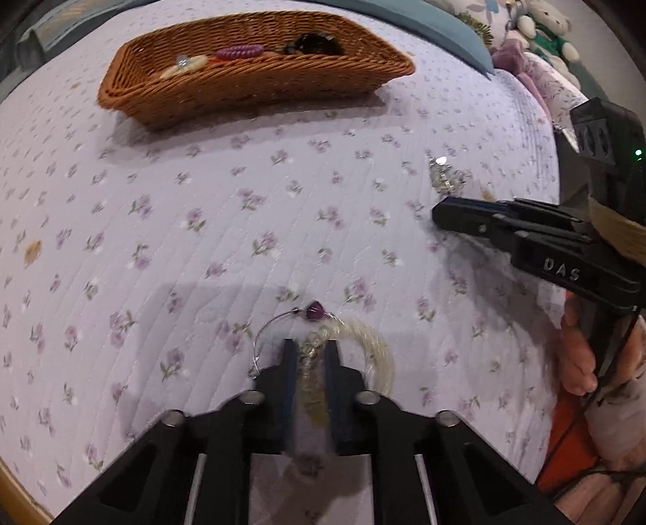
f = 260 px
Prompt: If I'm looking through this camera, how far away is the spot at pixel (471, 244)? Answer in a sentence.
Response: The estimated depth of the spot at pixel (471, 244) from the camera is 18 cm.

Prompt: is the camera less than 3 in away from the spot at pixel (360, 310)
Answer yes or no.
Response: no

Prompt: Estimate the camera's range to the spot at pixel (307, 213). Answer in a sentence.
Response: Measured from the camera, the spot at pixel (307, 213) is 16 cm away.

